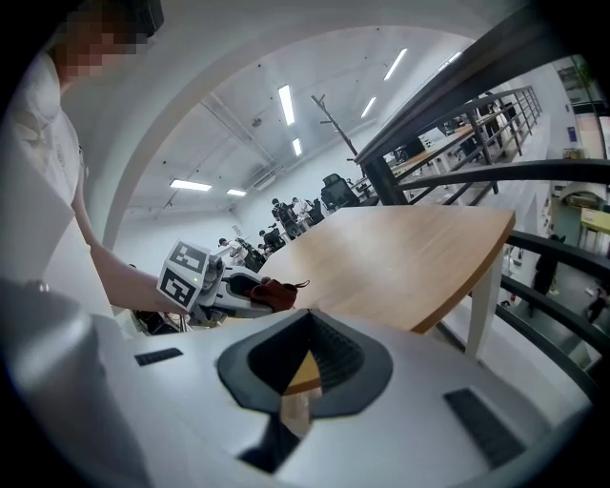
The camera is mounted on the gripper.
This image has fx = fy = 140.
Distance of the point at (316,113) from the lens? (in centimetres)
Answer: It's about 331.9 cm away.
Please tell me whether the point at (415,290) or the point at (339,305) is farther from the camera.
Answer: The point at (339,305) is farther.
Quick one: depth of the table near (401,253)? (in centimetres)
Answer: Estimated at 24.7 cm.
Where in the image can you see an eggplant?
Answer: This image doesn't seem to have an eggplant in it.
